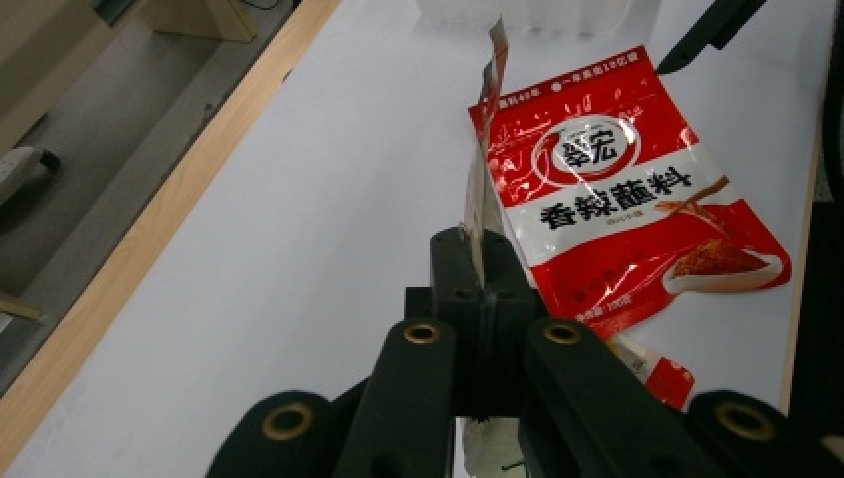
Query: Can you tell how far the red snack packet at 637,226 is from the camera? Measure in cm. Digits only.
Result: 30.2
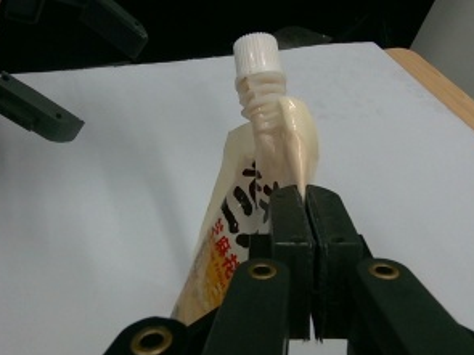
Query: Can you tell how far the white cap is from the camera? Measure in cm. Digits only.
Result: 12.7
